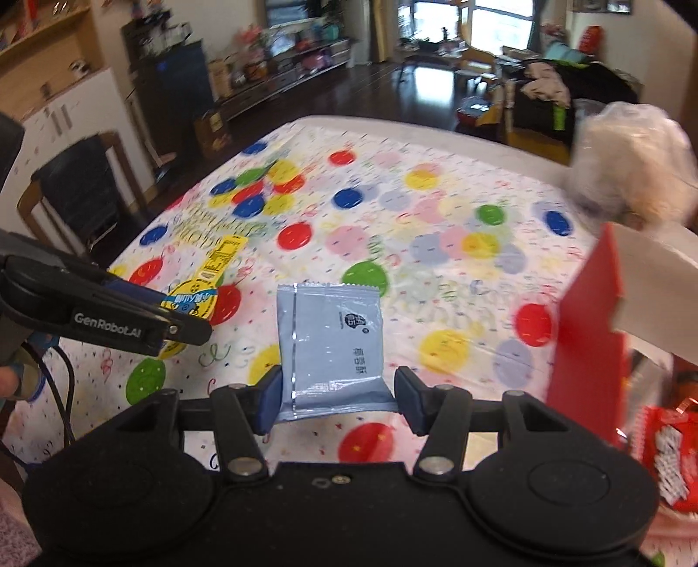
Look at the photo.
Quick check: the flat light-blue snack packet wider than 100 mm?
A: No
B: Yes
A
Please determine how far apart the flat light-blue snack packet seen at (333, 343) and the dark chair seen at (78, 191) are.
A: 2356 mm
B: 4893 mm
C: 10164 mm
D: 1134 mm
D
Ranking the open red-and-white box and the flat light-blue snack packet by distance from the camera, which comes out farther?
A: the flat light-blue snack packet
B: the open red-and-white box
B
